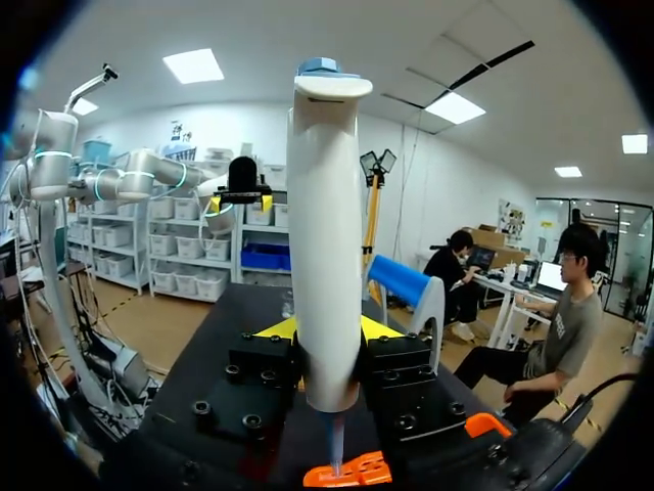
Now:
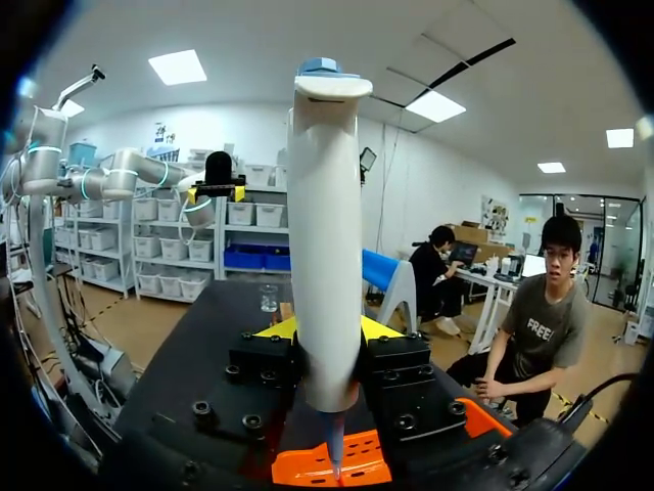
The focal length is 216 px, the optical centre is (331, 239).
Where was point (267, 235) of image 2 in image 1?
[284, 236]
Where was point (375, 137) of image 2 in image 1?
[394, 138]
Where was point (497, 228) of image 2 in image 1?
[513, 232]
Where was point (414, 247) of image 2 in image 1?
[432, 250]
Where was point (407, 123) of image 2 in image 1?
[426, 124]
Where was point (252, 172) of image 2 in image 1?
[271, 172]
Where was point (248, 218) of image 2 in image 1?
[267, 218]
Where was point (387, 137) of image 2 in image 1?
[407, 138]
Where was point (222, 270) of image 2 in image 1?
[238, 270]
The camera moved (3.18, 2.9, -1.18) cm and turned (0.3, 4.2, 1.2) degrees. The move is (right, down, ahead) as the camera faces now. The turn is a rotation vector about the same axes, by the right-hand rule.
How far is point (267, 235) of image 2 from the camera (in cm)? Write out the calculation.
In image 1: (284, 236)
Lens distortion: small
Without the rotation = (284, 236) rotated by (-0.3, -4.2, -1.2) degrees = (267, 238)
Shift in y = 238 − 235 = 3 px, too small to triangulate
Estimated depth ≈ 265.9 cm
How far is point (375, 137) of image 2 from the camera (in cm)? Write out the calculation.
In image 1: (394, 138)
Lens distortion: too large to triangulate
Estimated depth ≈ 286.0 cm
